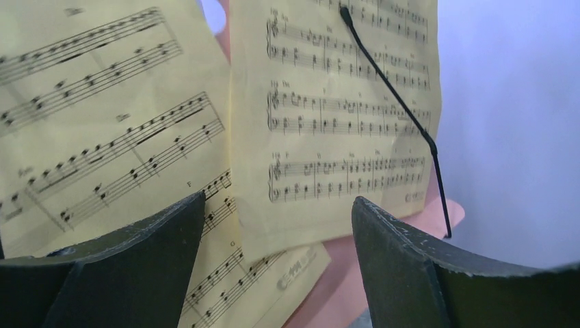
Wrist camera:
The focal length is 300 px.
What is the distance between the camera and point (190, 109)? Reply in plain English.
Its depth is about 14.4 centimeters.
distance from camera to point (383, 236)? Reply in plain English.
Maybe 9.9 centimeters.
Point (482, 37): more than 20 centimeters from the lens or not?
yep
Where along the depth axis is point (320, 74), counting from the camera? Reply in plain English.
I'd say 19.1 centimeters.
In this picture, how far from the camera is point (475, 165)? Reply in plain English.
Maybe 52.6 centimeters.
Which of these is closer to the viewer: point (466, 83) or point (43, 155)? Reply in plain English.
point (43, 155)
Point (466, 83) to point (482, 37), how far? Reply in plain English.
It comes to 7.2 centimeters.
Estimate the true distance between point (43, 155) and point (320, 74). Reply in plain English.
Approximately 15.0 centimeters.
